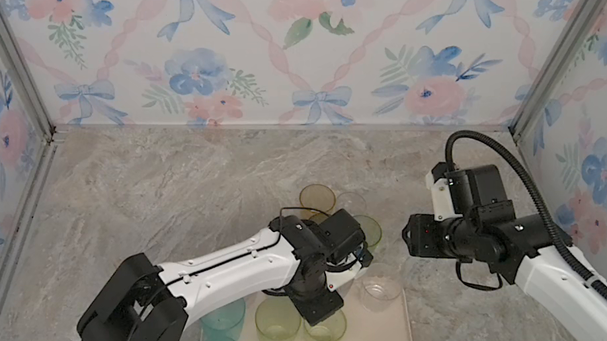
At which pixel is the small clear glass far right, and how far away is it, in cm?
(380, 283), 94.7 cm
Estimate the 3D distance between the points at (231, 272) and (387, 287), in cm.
50.4
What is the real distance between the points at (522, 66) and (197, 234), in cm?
84.1
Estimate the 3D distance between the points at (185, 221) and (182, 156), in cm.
19.4
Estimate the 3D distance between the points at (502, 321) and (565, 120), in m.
0.511
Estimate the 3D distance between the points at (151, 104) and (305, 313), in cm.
70.0
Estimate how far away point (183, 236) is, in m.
1.047
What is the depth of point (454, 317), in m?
0.931
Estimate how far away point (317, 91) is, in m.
1.219
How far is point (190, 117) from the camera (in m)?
1.265
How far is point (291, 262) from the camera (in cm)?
60.0
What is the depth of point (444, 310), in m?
0.940
